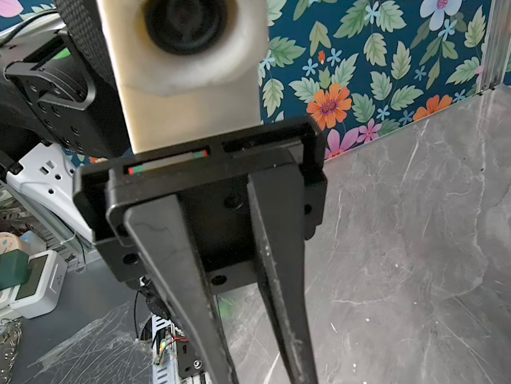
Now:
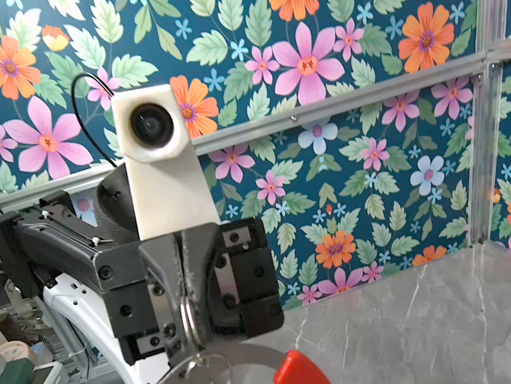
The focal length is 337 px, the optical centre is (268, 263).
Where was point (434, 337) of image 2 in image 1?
[429, 201]
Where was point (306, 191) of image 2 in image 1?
[294, 34]
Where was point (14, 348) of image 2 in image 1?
[3, 240]
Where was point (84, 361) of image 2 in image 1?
[77, 247]
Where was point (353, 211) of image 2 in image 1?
[350, 58]
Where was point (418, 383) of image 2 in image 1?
[409, 248]
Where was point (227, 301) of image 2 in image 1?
moved
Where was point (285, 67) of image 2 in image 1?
out of view
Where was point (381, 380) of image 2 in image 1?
[372, 248]
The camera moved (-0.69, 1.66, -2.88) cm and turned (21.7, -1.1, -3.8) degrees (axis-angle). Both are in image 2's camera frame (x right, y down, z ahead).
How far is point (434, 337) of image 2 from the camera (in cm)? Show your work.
In image 1: (429, 201)
Lens distortion: small
With the camera's turn undone = (429, 201) rotated by (-21.7, 1.1, 3.8) degrees = (438, 341)
Parallax in x = 438 - 434 = 4 px, too small to triangulate
Depth by eye ~ 61.7 cm
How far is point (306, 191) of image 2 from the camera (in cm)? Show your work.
In image 1: (294, 34)
Lens distortion: small, but non-square pixels can throw off triangulation
Depth by eye ~ 76.5 cm
